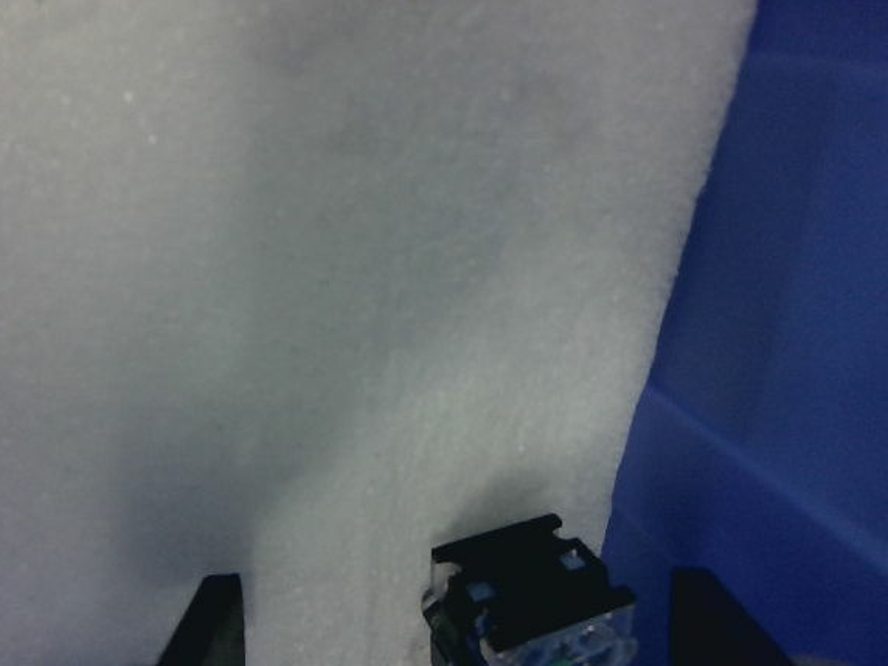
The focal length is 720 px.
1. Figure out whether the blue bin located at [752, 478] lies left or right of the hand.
Right
